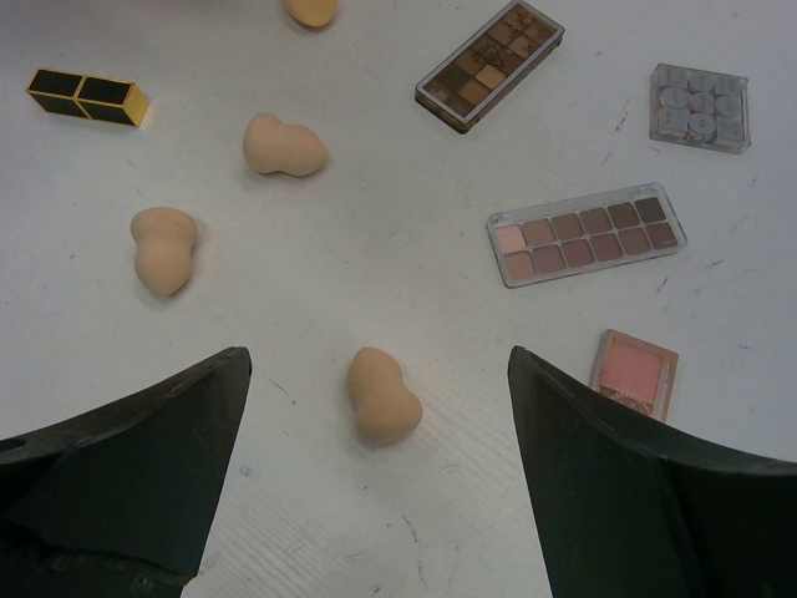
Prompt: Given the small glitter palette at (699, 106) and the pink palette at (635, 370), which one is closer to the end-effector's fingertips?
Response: pink palette

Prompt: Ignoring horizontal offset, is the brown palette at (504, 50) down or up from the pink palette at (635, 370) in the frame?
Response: up

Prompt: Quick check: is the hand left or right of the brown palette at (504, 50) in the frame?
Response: left

